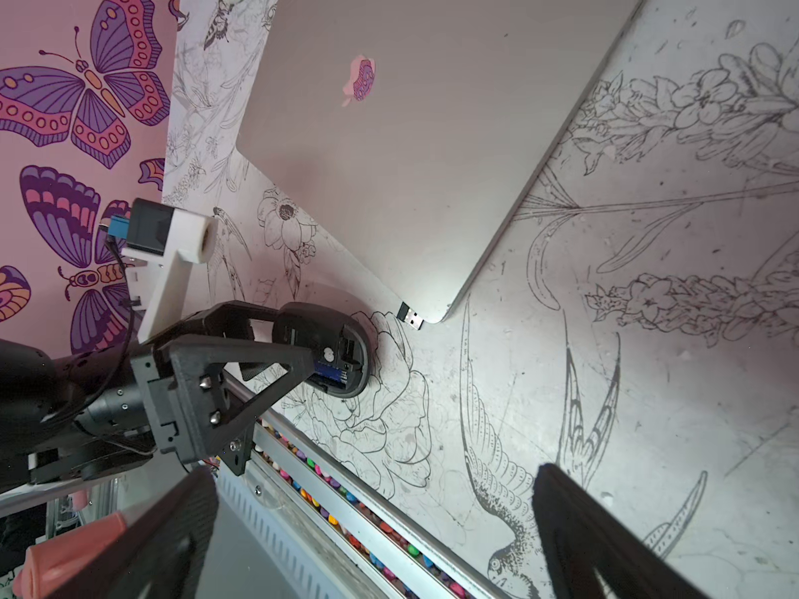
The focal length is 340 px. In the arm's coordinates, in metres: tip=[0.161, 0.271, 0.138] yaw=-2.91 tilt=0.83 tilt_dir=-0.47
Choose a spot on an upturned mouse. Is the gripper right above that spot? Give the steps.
Upturned mouse: pixel (333, 353)
Going straight down, the gripper lands at: (520, 394)
Error right in the picture ≈ -0.122 m
Error up in the picture ≈ 0.014 m
Picture right, in the arm's axes = (cos(yaw), sin(yaw)) = (cos(-2.91), sin(-2.91)) = (-0.973, -0.230)
Picture up, in the arm's axes = (-sin(yaw), cos(yaw)) = (0.230, -0.973)
Move = error right × picture right + error up × picture up = -0.122 × (-0.973, -0.230) + 0.014 × (0.230, -0.973) = (0.122, 0.014) m
Target = tip + move = (0.161, 0.271) + (0.122, 0.014) = (0.283, 0.285) m
Length of the move = √(0.122² + 0.014²) = 0.123 m
Lined up (within 0.02 m)? 0.123 ≥ 0.02, so no
